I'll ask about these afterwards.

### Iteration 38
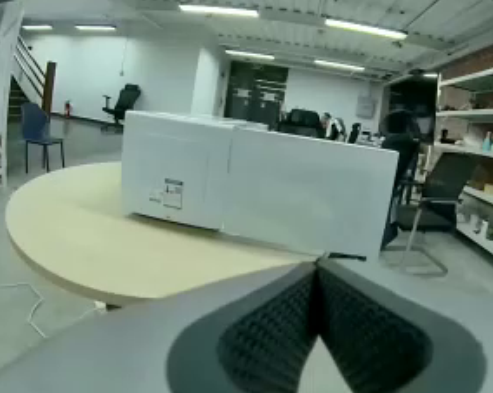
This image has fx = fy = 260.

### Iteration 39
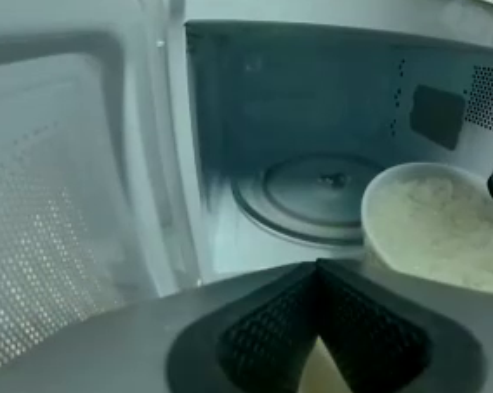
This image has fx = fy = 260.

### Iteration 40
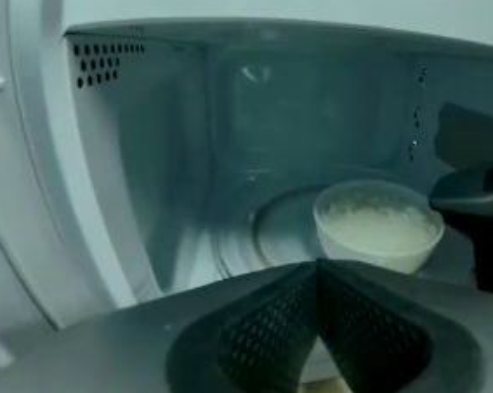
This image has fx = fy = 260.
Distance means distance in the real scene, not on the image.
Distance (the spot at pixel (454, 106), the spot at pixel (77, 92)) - 333 mm
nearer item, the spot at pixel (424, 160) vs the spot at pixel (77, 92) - the spot at pixel (77, 92)
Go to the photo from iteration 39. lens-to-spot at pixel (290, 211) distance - 280 mm
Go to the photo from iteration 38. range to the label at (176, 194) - 615 mm
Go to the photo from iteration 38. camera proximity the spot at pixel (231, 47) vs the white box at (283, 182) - the white box at (283, 182)
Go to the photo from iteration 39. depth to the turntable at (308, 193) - 309 mm
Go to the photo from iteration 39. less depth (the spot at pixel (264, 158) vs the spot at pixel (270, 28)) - the spot at pixel (270, 28)
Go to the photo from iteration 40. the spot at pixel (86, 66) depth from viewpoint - 77 mm
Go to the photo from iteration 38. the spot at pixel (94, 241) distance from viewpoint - 538 mm
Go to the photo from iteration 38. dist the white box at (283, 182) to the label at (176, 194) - 245 mm
